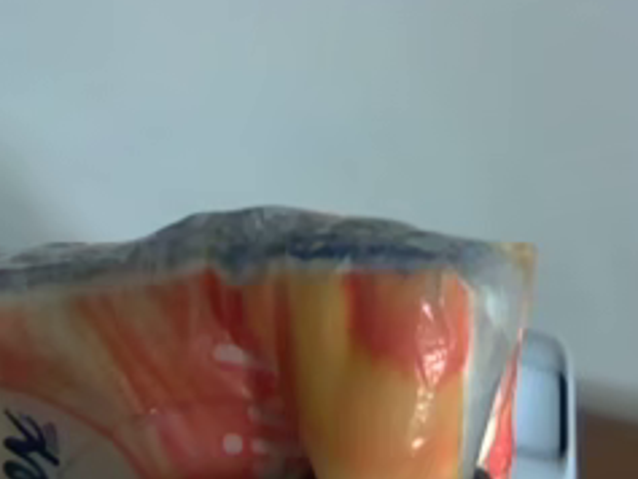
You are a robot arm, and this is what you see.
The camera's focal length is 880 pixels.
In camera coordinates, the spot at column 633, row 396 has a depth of 696 millimetres.
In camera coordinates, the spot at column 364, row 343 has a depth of 85 millimetres.
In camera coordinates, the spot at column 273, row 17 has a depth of 467 millimetres.
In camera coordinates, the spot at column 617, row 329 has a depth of 653 millimetres.
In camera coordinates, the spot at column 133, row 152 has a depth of 532 millimetres.
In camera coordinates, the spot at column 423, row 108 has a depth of 509 millimetres.
